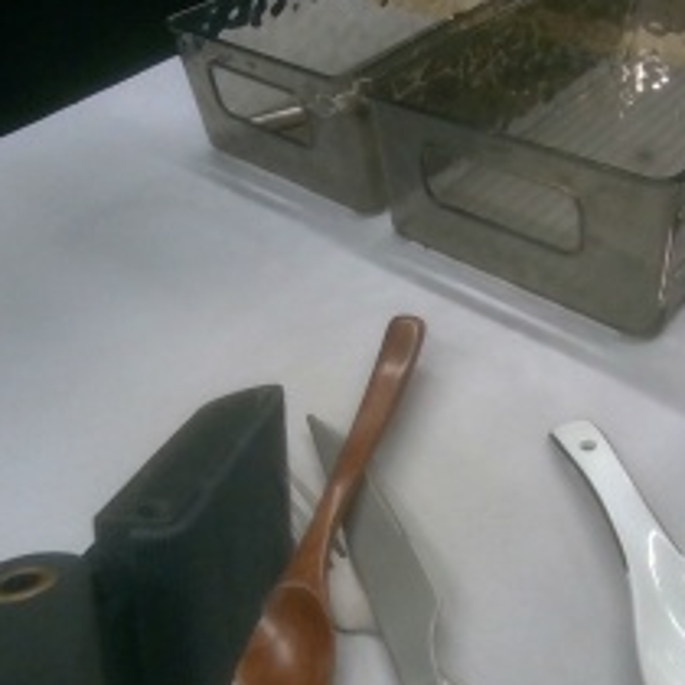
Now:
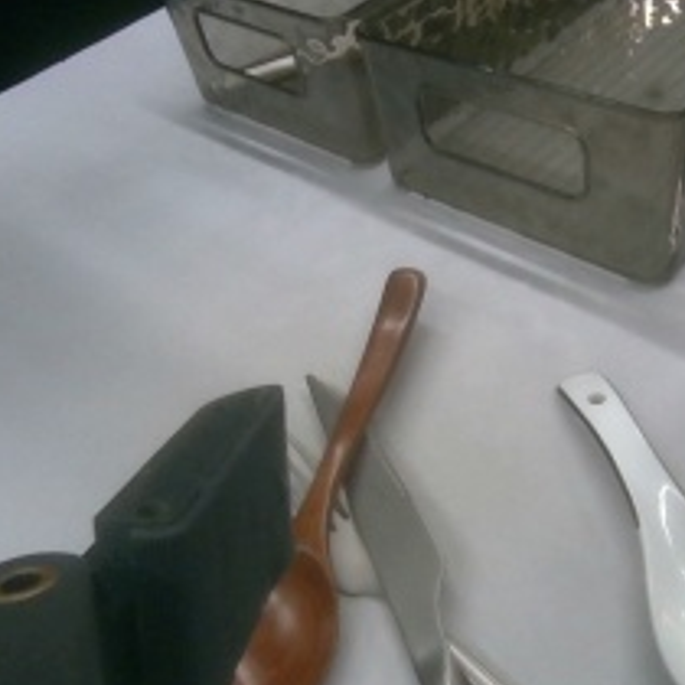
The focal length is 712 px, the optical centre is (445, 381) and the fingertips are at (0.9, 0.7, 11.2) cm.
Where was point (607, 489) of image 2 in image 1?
[597, 534]
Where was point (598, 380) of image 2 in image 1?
[590, 427]
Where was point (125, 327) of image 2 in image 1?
[128, 363]
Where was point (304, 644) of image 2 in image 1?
[301, 678]
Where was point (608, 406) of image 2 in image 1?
[599, 452]
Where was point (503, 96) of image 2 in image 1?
[502, 155]
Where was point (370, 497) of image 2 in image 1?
[367, 535]
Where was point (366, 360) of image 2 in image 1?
[366, 402]
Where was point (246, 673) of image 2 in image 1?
out of view
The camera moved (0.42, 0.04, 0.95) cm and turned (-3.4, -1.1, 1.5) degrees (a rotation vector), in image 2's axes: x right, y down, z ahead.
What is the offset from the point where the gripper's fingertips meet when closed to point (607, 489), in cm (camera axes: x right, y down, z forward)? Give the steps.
Match in image 1: (597, 534)
Lens distortion: small
With the camera's turn undone = (597, 534) rotated by (3.4, 1.1, -1.5) degrees = (613, 487)
Shift in x = 613 - 607 = 6 px, too small to triangulate
Depth ≈ 23.2 cm
Right of the camera = (x - centre x) * depth / focal length = (607 - 445) * 23.2 / 712 = 5.3 cm
Down from the camera = (y - centre y) * depth / focal length = (489 - 381) * 23.2 / 712 = 3.5 cm
Offset = (right, down, depth) - fingertips = (5.3, 3.5, 23.2) - (0.9, 0.7, 11.2) = (4.4, 2.8, 12.0) cm
Between the fingers? no
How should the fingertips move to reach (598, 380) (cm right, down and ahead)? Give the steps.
Match in image 1: (590, 427)
Lens distortion: small
With the camera's turn undone = (590, 427) rotated by (3.4, 1.1, -1.5) degrees = (605, 381)
Shift in x = 605 - 598 = 7 px, too small to triangulate
Depth ≈ 24.8 cm
Right of the camera = (x - centre x) * depth / focal length = (598 - 445) * 24.8 / 712 = 5.3 cm
Down from the camera = (y - centre y) * depth / focal length = (380 - 381) * 24.8 / 712 = 0.0 cm
Offset = (right, down, depth) - fingertips = (5.3, 0.0, 24.8) - (0.9, 0.7, 11.2) = (4.4, -0.7, 13.6) cm
Between the fingers? no
